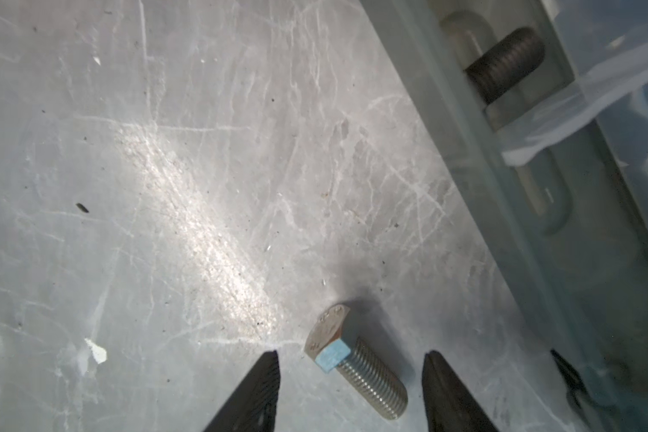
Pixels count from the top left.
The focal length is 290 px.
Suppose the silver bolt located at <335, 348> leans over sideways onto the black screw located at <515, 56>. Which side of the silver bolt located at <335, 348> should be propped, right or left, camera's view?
right
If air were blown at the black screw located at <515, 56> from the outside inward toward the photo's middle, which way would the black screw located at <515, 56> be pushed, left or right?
left
